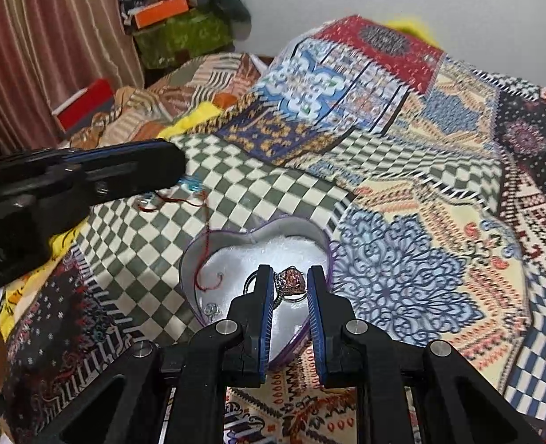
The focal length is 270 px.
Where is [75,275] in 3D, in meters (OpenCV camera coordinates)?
(-0.192, 0.054, 0.213)

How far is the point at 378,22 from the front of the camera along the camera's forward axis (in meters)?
0.94

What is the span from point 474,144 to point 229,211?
0.35 m

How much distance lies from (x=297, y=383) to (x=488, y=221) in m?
0.20

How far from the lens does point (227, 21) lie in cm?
128.5

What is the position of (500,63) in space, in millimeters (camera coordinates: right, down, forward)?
(970, -665, 711)

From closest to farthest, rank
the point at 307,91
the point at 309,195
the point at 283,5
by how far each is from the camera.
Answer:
the point at 309,195, the point at 307,91, the point at 283,5

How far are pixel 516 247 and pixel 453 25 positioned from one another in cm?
115.4

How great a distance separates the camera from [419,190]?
0.22 metres

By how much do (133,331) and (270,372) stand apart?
0.11 meters

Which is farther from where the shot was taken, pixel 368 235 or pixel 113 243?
pixel 113 243

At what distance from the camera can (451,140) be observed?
1.082 feet

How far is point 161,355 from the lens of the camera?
72 mm

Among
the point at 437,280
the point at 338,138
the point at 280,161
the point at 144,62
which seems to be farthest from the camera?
the point at 144,62

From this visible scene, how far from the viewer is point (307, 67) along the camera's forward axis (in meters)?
0.39

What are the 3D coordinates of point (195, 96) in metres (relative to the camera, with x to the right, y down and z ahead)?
(-0.258, -0.408, 0.811)

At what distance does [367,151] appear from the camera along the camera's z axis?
303 mm

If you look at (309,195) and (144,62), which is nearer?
(309,195)

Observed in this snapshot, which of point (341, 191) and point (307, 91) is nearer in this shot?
point (341, 191)

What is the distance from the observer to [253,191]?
0.23m

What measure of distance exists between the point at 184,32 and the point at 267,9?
0.47 meters

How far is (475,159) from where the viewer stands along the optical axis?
0.25 meters

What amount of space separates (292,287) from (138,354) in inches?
4.50
